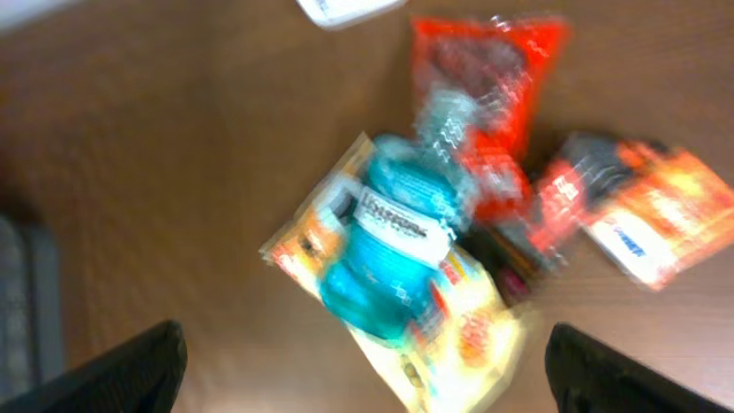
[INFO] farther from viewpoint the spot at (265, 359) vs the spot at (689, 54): The spot at (265, 359)
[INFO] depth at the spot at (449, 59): 29.0 cm
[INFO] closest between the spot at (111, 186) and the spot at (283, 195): The spot at (283, 195)
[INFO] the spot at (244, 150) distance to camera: 37.1 cm
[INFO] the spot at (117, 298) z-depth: 41.0 cm
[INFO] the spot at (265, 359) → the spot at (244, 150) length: 20.3 cm
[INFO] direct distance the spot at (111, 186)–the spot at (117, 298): 12.7 cm
